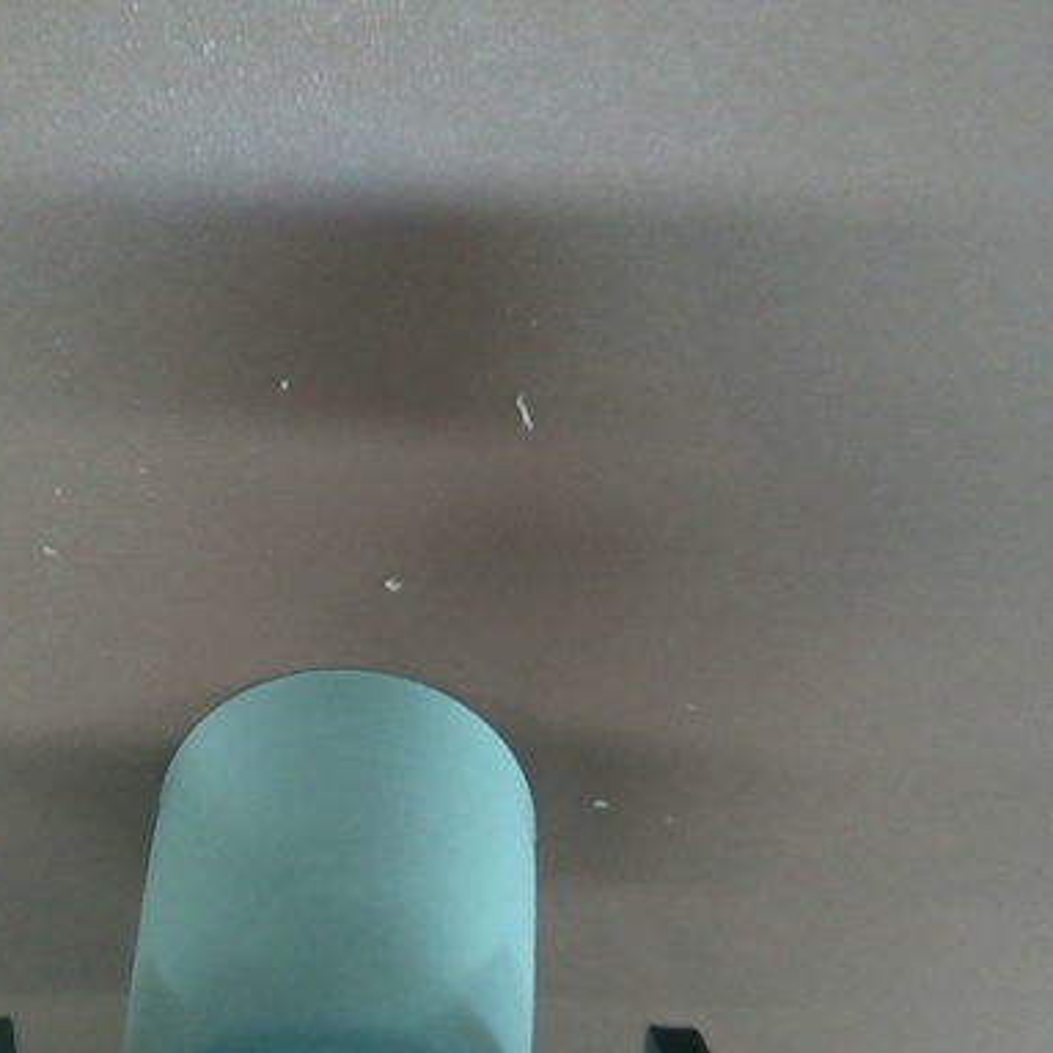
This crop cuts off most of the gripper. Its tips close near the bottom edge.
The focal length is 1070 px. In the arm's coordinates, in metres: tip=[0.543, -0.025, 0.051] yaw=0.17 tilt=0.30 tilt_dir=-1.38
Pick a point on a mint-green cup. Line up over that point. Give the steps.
Mint-green cup: at (328, 1004)
Going straight down, the gripper lands at: (341, 1051)
Offset right in the image ≈ 0.001 m
Offset up in the image ≈ 0.027 m
Image right, in the arm's axes = (cos(yaw), sin(yaw)) = (cos(0.17), sin(0.17)) = (0.986, 0.169)
Image up, in the arm's axes = (-sin(yaw), cos(yaw)) = (-0.169, 0.986)
Move = offset right × image right + offset up × image up = 0.001 × (0.986, 0.169) + 0.027 × (-0.169, 0.986) = (-0.004, 0.027) m
New position = tip + move = (0.543, -0.025) + (-0.004, 0.027) = (0.539, 0.002) m
Length of the move = √((-0.004)² + 0.027²) = 0.027 m
Already lined up (within 0.02 m)? 0.027 ≥ 0.02, so no
